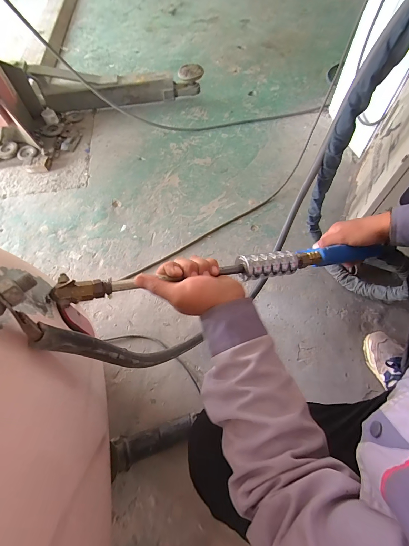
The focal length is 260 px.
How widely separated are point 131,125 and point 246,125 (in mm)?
575

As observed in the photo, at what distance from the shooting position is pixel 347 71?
3.494 feet

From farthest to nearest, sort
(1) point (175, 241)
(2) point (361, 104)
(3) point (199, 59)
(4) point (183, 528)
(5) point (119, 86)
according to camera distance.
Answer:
(3) point (199, 59), (5) point (119, 86), (1) point (175, 241), (4) point (183, 528), (2) point (361, 104)

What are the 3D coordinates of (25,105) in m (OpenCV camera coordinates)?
(-0.881, -0.825, 1.293)

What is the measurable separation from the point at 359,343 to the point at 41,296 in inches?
30.92

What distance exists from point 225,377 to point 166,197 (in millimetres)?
907

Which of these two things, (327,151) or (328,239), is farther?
(327,151)

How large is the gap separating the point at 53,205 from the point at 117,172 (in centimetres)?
30.1

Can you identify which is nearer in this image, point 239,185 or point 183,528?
point 183,528

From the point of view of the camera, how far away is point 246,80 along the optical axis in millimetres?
1513

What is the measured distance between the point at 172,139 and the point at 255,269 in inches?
43.01

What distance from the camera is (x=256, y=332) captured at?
0.325 m

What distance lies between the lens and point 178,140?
126.7cm

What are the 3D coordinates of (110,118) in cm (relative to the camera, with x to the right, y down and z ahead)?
(-49.4, -80.6, 137.6)

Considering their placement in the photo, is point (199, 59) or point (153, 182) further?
point (199, 59)

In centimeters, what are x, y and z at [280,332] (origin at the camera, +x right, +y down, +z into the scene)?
(22.2, 17.3, 77.0)

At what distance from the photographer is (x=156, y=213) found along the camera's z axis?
1.035m

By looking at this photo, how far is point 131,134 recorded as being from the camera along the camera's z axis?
130.7cm

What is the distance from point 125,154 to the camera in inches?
48.28

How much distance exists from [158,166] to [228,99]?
0.638 metres

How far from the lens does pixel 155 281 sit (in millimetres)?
326

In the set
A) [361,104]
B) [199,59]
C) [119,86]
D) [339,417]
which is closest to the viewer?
[339,417]

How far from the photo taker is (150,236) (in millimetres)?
980
